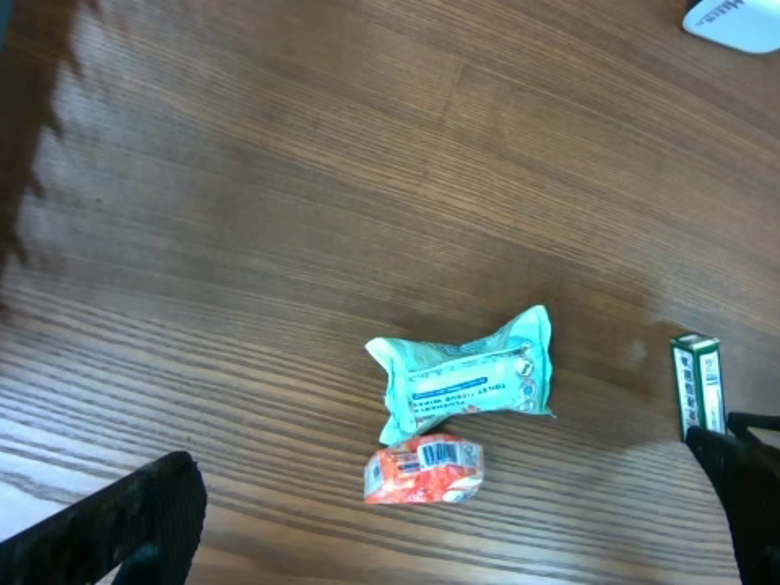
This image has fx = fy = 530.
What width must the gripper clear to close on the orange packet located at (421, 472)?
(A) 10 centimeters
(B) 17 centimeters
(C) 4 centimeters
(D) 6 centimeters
(C)
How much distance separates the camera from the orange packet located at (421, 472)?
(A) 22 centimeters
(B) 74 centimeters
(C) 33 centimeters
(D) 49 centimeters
(C)
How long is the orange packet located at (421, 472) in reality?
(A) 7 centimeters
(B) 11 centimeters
(A)
